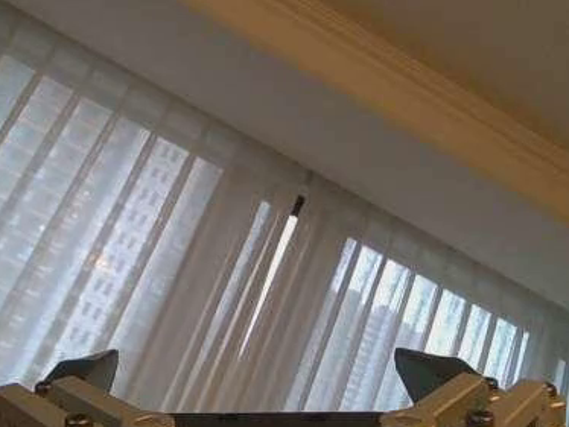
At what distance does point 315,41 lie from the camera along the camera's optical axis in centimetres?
201.1

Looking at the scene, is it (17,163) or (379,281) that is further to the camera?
(379,281)

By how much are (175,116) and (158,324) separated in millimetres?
960

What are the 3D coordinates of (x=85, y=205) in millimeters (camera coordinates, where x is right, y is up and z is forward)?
(-860, 35, 2516)

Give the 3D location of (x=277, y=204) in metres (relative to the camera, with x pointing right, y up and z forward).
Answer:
(-0.040, 0.045, 2.887)

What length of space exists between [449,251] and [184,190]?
1.443m

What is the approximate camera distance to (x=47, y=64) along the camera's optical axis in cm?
257.7

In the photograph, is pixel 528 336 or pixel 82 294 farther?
pixel 528 336

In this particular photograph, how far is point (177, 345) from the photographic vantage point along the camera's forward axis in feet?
8.378

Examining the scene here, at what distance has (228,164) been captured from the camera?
282.4 cm

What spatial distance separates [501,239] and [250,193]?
111.1cm

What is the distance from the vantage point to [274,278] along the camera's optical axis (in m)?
2.824

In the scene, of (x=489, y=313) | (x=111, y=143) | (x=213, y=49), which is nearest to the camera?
(x=213, y=49)

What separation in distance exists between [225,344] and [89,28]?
4.746 feet

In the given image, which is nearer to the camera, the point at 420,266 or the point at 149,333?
the point at 149,333

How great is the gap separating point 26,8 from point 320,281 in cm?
177.1

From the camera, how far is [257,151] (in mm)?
2897

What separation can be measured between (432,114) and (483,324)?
1.522 meters

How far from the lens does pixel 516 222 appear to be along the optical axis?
2394 millimetres

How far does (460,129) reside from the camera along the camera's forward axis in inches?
84.18

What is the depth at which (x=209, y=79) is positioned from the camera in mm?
2288

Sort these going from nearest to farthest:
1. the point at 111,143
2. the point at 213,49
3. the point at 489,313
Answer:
the point at 213,49, the point at 111,143, the point at 489,313

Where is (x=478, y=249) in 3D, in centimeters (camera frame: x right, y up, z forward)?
(85.7, -16.3, 276.0)
